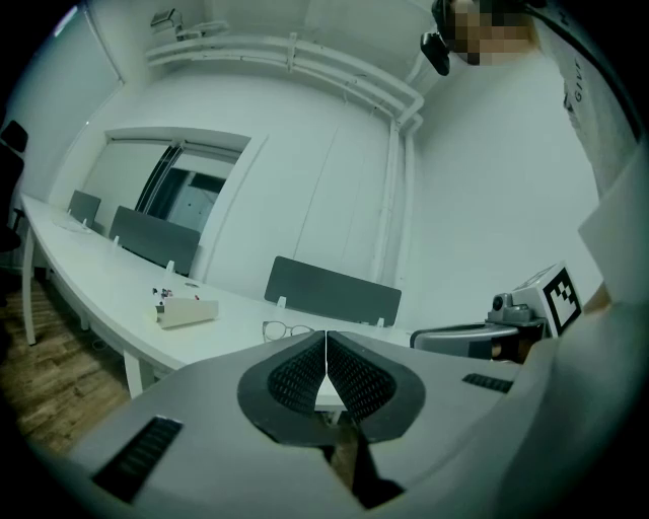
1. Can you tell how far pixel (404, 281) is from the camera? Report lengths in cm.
99.1 centimeters
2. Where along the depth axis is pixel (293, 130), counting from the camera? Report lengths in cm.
101.9 centimeters
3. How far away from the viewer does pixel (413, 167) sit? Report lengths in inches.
48.3 inches
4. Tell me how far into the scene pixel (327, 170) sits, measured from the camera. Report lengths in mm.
1053 millimeters
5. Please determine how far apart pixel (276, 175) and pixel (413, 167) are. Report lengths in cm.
124.6 centimeters
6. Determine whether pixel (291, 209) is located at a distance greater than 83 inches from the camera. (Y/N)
N
